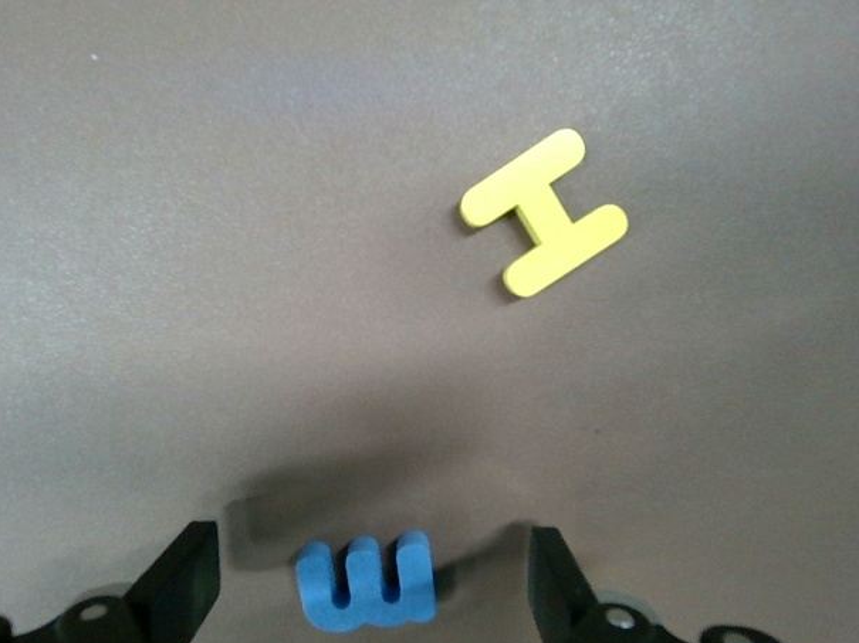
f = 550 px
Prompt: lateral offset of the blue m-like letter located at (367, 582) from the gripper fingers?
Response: Just about 0.1 cm to the left.

